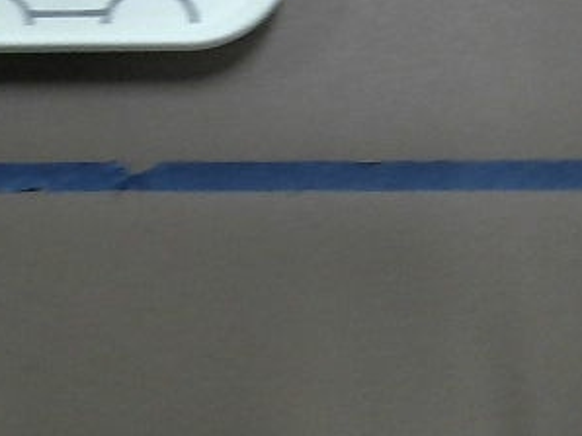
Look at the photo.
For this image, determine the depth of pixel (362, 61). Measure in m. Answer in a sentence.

The camera is 0.296 meters from pixel (362, 61).

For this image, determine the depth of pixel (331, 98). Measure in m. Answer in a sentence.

The camera is 0.294 meters from pixel (331, 98).

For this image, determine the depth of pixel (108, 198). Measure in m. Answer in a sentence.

The camera is 0.286 meters from pixel (108, 198).

